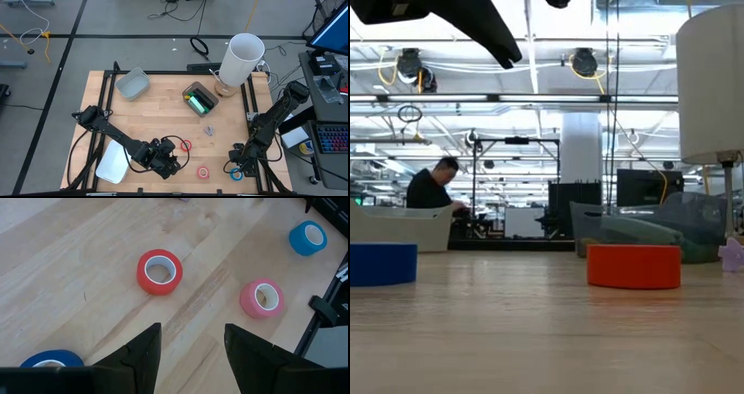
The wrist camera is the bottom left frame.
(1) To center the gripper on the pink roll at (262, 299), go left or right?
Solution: right
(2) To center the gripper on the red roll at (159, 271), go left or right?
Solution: left
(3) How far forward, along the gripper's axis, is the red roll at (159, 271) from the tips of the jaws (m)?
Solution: Around 0.16 m to go.
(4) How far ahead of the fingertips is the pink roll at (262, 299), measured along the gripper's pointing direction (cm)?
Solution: Around 18 cm forward.
